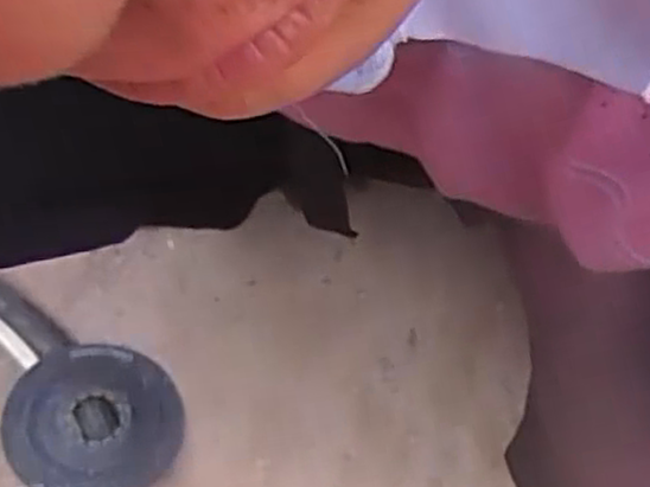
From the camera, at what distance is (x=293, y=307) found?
73.5 cm

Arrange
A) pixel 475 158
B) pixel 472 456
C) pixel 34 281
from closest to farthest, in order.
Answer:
pixel 475 158
pixel 472 456
pixel 34 281

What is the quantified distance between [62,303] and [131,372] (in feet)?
0.281

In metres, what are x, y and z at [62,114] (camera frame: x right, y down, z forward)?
(-0.188, -0.093, 0.652)

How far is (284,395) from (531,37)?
54.3 centimetres

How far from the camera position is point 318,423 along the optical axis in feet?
2.312

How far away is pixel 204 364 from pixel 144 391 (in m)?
0.052

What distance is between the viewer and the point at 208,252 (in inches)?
29.94

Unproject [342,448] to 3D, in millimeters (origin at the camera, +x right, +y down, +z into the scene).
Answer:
(15, 165, 695)

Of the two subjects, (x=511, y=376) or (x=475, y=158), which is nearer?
(x=475, y=158)

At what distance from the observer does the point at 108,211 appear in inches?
25.92

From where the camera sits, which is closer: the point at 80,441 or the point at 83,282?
the point at 80,441

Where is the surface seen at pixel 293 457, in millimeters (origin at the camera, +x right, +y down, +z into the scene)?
(-24, 173, 699)

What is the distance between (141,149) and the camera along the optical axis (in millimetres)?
684

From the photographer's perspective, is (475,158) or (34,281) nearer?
(475,158)

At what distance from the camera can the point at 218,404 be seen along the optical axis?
2.354ft

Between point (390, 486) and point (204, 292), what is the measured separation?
226mm

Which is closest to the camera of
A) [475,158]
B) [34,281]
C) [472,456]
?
[475,158]

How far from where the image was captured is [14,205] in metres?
0.612

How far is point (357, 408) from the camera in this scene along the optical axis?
2.310 feet

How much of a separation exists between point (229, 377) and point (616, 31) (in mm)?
578

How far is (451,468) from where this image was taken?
67.6cm

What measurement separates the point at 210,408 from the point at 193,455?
0.040 metres
